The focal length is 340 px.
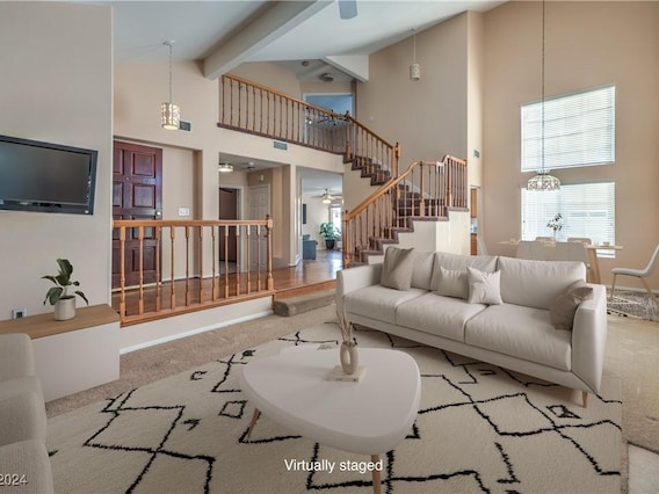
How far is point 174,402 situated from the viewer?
7.50ft

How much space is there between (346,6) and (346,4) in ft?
0.19

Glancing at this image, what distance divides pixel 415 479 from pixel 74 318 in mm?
2602

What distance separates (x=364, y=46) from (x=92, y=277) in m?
7.22

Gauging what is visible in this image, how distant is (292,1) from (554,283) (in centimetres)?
380

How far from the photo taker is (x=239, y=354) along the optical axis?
10.2 feet

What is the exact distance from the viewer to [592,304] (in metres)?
2.26

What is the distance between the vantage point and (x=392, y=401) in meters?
1.57

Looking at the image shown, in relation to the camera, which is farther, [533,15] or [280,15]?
[533,15]

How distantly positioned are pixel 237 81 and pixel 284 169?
1851 mm

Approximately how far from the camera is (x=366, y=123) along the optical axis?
8476 millimetres

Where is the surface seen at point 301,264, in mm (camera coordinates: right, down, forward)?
(-653, 416, 7734)

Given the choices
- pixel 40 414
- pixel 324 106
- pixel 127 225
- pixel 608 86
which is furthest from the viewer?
pixel 324 106

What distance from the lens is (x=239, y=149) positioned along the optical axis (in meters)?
6.06

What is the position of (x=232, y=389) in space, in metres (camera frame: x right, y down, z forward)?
(-0.71, 1.04, 2.45)

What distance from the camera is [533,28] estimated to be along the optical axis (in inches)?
263

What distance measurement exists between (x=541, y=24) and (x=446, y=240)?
192 inches

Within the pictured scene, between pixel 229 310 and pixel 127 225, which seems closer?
pixel 127 225

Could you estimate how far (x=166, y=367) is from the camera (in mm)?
2862

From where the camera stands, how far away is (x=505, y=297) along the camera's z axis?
10.2 feet

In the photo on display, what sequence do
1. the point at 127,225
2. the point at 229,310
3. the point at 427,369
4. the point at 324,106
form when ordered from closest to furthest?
the point at 427,369, the point at 127,225, the point at 229,310, the point at 324,106

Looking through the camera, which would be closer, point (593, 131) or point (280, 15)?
point (280, 15)

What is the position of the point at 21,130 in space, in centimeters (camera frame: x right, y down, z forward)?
(-238, -90, 262)
